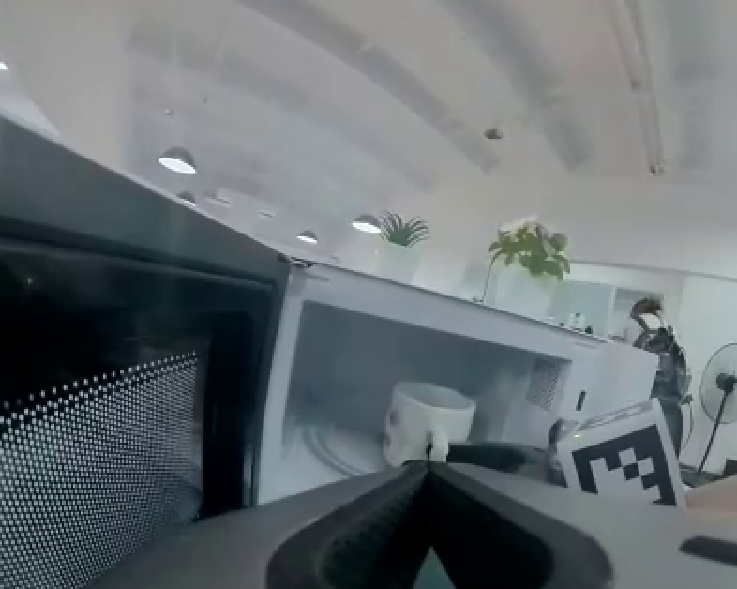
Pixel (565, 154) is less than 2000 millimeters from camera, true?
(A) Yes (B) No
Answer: B
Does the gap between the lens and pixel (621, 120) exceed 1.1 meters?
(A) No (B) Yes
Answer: B
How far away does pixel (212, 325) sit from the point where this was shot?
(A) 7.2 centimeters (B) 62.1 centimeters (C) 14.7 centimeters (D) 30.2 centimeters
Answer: C
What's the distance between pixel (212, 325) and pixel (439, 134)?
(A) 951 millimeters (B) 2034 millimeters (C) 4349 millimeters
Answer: C
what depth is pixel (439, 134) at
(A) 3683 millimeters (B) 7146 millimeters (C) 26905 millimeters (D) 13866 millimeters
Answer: A
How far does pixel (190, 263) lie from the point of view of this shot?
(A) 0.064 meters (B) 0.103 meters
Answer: B
